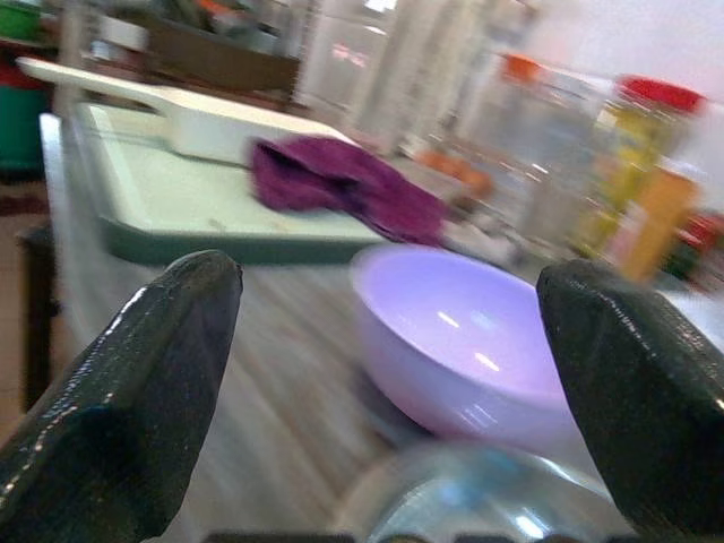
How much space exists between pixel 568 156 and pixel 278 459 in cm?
56.0

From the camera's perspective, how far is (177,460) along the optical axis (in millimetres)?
70

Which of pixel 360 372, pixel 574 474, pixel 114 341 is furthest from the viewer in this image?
pixel 360 372

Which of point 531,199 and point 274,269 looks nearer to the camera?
point 274,269

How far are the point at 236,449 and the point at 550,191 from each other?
0.544 m

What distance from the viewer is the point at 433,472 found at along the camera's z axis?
17.3 centimetres

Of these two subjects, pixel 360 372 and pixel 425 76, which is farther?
pixel 425 76

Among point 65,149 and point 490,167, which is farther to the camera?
point 490,167

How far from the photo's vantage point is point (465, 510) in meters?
0.174

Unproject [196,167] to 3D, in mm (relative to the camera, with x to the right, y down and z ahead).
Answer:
(-166, -97, 461)

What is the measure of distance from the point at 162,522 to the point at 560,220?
610 millimetres

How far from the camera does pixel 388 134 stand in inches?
39.68

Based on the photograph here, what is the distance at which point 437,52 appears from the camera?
89.1cm

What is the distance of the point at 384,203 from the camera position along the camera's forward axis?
46.3 centimetres

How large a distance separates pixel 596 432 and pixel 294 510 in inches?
5.23

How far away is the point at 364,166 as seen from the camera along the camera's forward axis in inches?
18.85

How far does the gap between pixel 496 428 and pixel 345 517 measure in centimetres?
7.0

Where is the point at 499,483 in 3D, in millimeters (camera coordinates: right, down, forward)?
(55, 86, 180)

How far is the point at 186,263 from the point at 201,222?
274mm

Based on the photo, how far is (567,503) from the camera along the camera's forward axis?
17.8cm

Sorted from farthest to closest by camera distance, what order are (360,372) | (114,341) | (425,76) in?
(425,76) → (360,372) → (114,341)

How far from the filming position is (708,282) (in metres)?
0.475

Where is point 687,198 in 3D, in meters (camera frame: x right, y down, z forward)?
(0.324, -0.065, 0.453)
